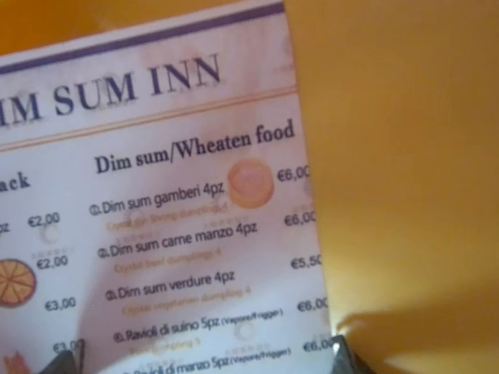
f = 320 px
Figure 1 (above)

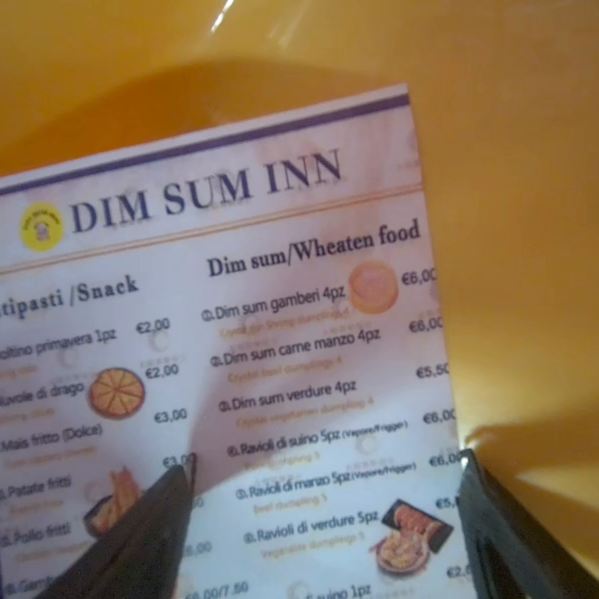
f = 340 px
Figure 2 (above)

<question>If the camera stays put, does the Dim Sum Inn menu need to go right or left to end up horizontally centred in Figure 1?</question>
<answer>Right</answer>
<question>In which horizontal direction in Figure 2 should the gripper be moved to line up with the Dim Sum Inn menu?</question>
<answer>Left</answer>
